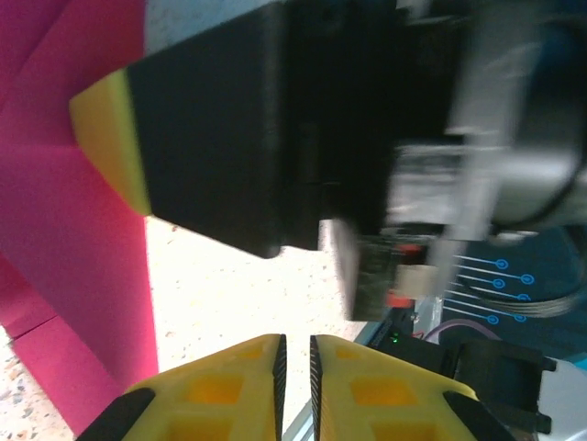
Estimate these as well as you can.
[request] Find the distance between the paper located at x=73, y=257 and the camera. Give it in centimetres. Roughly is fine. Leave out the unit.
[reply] 11
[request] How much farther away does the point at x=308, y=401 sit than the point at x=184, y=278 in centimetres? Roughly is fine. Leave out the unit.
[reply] 12
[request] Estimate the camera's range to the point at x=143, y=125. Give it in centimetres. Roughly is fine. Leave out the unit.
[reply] 8
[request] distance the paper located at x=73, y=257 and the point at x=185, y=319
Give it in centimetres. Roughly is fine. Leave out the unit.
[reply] 6
